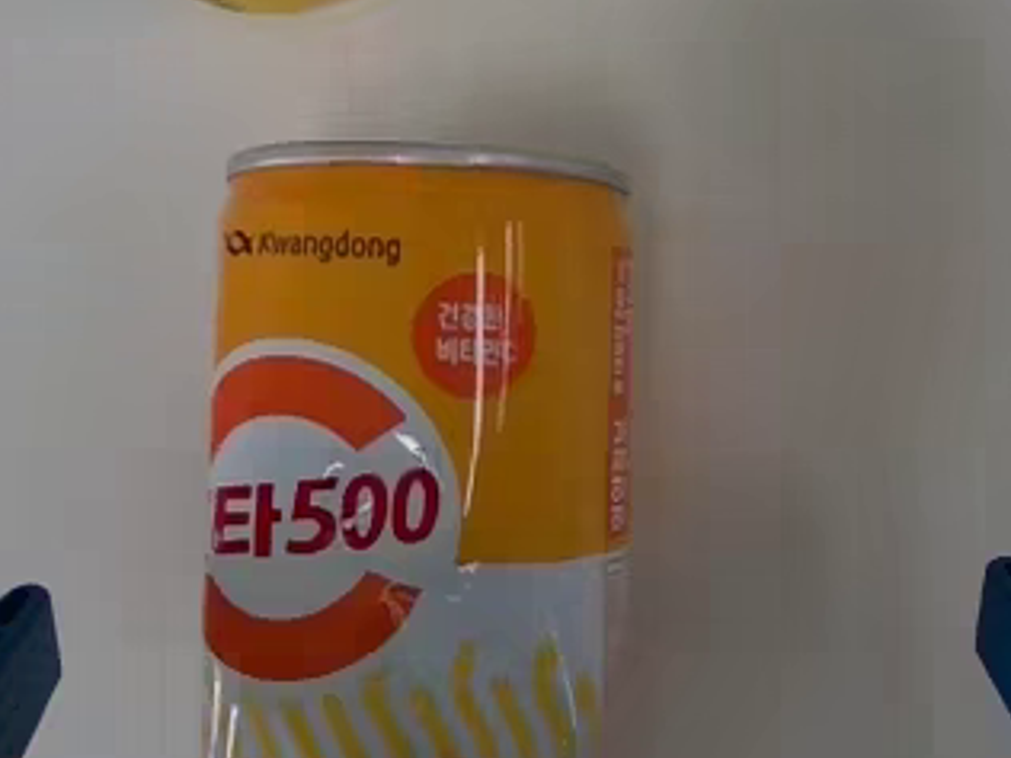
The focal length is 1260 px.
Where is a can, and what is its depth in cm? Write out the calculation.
Pixel: (417, 692)
Endpoints: (205, 701), (601, 718)
Span in the image = √((601 − 205)² + (718 − 701)²) = 396 px
True span ≈ 4.5 cm
Depth = focal length × true span / span in the image = 1260 × 4.5 / 396 = 14.3 cm
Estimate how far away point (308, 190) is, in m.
0.139
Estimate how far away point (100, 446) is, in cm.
21.0
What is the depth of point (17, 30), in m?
0.224
